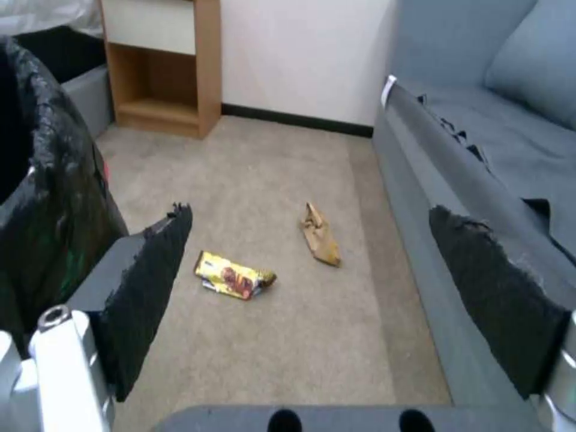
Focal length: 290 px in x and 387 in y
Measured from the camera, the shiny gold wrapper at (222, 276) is 28.2in away.
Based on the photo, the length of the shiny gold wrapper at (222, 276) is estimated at 7.0in.
